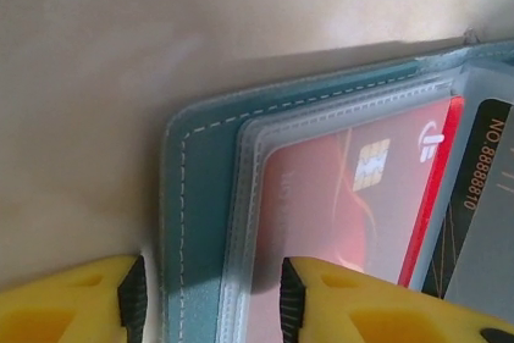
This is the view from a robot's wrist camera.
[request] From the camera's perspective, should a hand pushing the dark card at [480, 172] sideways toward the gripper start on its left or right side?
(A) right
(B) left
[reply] A
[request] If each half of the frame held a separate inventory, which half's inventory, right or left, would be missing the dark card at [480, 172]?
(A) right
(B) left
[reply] B
